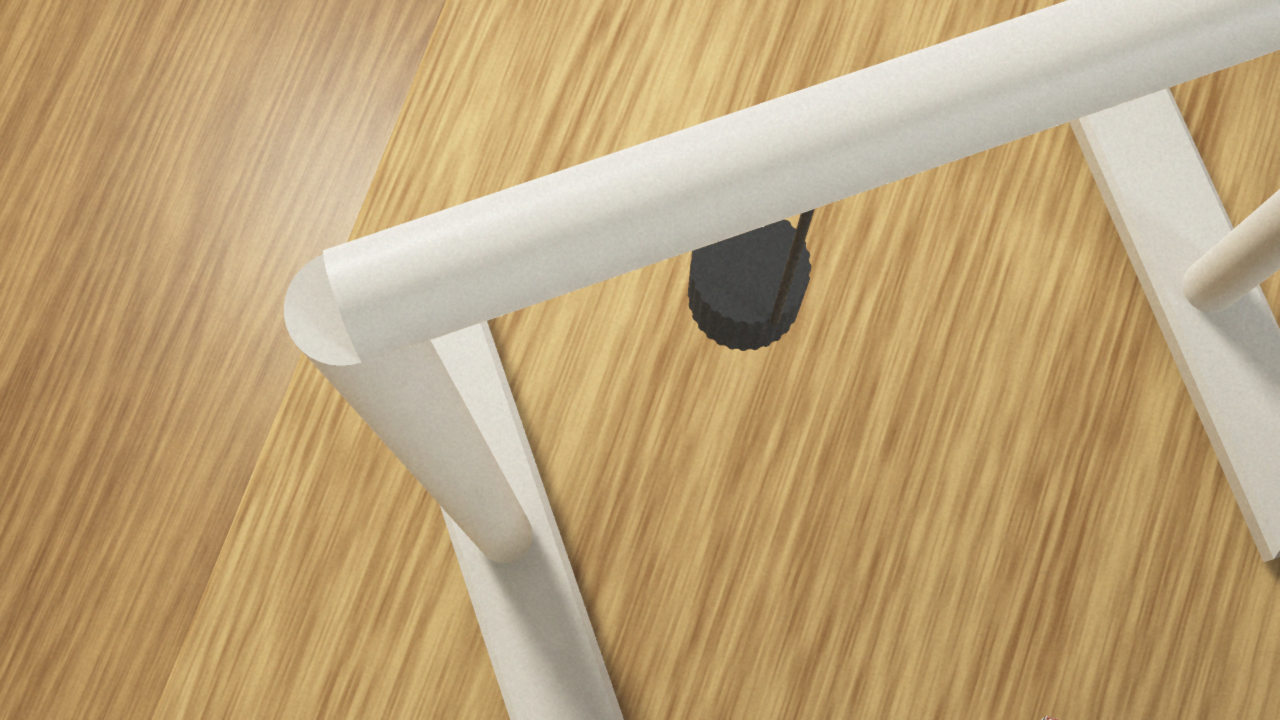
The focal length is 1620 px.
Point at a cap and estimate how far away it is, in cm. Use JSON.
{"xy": [746, 286], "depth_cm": 31.9}
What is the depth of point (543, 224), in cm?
21.3
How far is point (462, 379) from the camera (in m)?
0.474
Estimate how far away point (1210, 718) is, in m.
0.463
